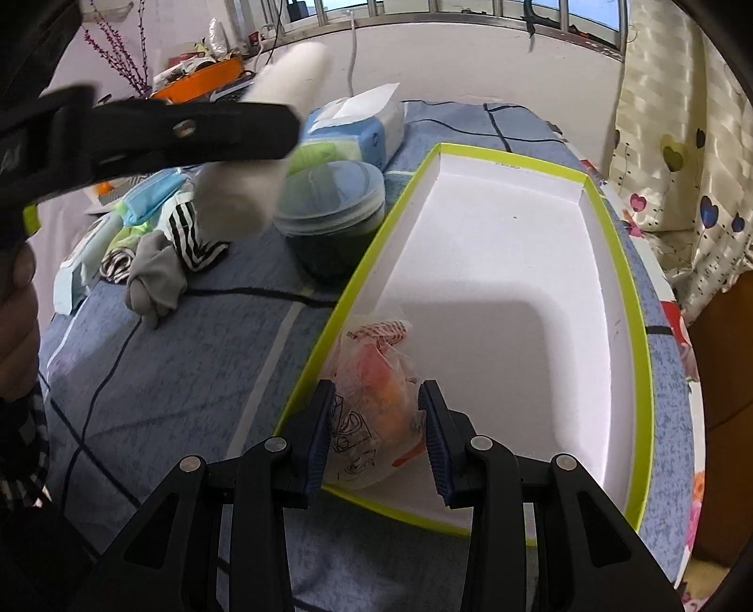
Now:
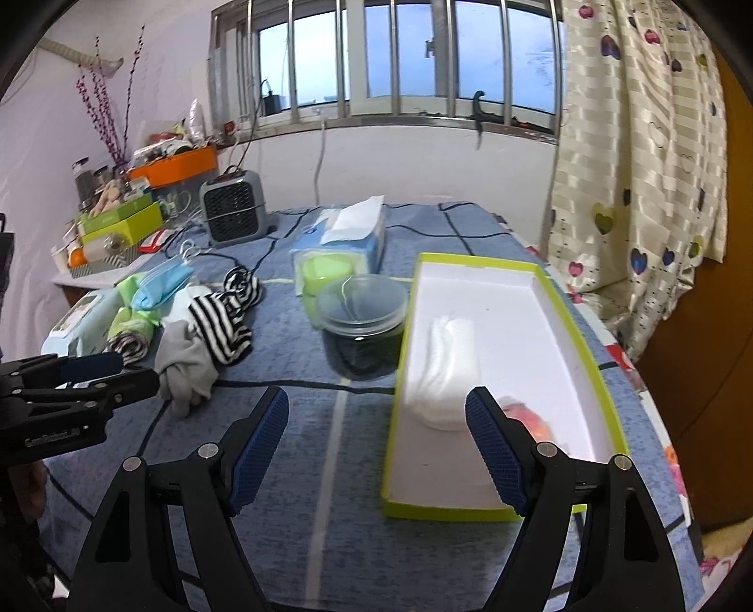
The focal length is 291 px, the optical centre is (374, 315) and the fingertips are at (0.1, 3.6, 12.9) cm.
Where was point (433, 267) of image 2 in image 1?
[455, 161]
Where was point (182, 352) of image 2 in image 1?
[145, 263]
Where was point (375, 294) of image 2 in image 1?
[342, 182]
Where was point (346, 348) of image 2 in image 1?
[302, 248]
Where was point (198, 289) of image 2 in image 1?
[185, 196]
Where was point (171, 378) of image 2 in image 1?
[132, 291]
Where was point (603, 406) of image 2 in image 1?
[638, 385]
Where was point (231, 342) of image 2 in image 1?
[200, 247]
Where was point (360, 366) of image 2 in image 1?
[323, 273]
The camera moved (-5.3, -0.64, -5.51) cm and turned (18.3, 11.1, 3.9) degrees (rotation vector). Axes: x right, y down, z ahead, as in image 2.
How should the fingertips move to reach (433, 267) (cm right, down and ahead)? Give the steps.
In image 1: (455, 161)
Lens distortion: too large to triangulate
Depth by eye ≈ 33.6 cm
Right of the camera ≈ 7.1 cm
Down from the camera ≈ -5.7 cm
From the fingertips = (right, down, depth) − fingertips = (7.1, -5.7, 33.6) − (0.1, 3.6, 12.9) = (7.0, -9.3, 20.7) cm
If I closed now, would that point be between the fingertips? no
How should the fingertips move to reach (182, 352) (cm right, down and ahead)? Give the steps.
In image 1: (145, 263)
Lens distortion: too large to triangulate
Depth by eye ≈ 18.4 cm
Right of the camera ≈ -14.5 cm
Down from the camera ≈ 2.8 cm
From the fingertips = (right, down, depth) − fingertips = (-14.5, 2.8, 18.4) − (0.1, 3.6, 12.9) = (-14.6, -0.8, 5.5) cm
If I closed now, would that point be between the fingertips? no
